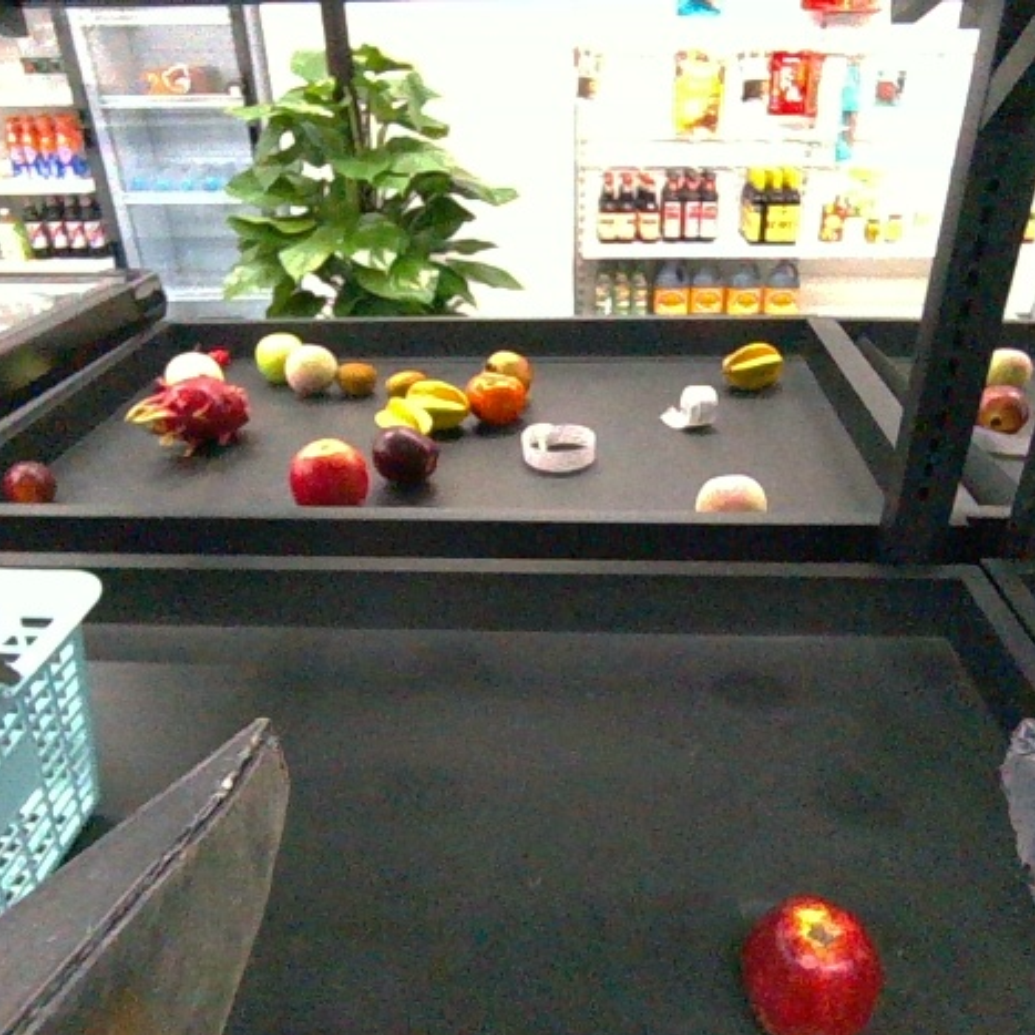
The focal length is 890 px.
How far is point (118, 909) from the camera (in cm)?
7.0
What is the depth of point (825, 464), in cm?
117.3
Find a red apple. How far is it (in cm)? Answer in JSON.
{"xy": [810, 958], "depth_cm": 48.7}
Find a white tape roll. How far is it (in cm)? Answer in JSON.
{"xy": [555, 448], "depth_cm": 119.3}
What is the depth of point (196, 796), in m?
0.084
